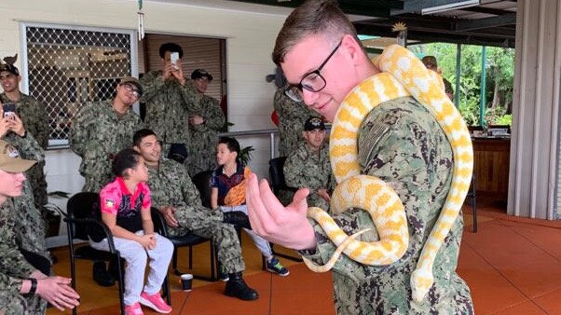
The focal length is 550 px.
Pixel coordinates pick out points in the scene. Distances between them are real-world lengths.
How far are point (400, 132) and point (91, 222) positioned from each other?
129 inches

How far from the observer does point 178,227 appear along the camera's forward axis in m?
4.50

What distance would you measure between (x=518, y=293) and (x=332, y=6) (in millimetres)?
4002

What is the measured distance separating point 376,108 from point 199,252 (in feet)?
16.3

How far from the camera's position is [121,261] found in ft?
12.9

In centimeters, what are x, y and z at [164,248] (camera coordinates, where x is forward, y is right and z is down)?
(405, -85, 66)

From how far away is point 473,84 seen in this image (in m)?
18.0

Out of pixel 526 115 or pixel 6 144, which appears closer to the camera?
pixel 6 144

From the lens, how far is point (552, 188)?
23.4 ft

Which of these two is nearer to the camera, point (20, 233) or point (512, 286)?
point (20, 233)

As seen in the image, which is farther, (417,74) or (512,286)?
(512,286)

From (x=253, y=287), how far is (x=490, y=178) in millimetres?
5515

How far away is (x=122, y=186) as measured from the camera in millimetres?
4055

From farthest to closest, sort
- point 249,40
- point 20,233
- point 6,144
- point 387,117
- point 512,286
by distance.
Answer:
point 249,40 > point 512,286 > point 20,233 > point 6,144 > point 387,117

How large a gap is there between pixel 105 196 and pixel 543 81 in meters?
5.68

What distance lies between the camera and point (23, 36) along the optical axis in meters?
5.73

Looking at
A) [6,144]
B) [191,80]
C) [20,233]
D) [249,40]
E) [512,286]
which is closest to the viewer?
[6,144]

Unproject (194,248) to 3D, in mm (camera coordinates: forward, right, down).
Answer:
(6020, -936, 987)

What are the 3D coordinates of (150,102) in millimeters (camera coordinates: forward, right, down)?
(6035, -1415, -593)

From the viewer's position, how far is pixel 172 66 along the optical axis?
5.50m

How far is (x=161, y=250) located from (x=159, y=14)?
12.3 feet

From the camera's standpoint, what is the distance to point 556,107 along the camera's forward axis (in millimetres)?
6945

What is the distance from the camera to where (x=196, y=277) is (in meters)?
4.95
